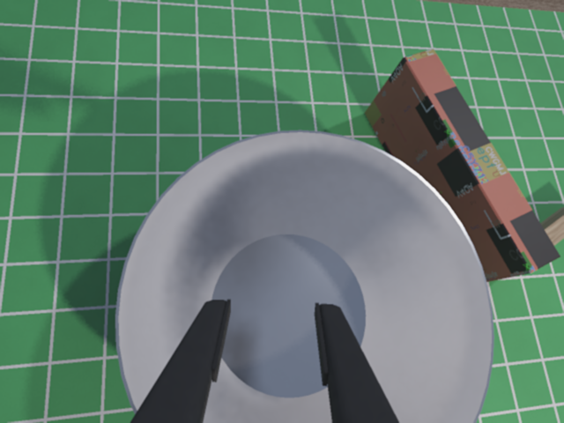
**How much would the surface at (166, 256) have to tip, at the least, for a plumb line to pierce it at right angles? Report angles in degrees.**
About 61 deg.

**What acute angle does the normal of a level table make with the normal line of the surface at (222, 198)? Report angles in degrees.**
About 60 deg.

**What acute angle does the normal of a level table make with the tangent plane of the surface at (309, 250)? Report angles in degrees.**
About 90 deg.

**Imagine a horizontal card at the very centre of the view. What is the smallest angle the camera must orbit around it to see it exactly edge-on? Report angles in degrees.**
About 70 deg.

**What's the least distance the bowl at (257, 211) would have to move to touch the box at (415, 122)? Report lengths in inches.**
About 1.0 in.

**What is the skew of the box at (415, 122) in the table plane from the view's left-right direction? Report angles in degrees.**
About 65 deg.

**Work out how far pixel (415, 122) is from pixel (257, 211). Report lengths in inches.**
About 4.3 in.

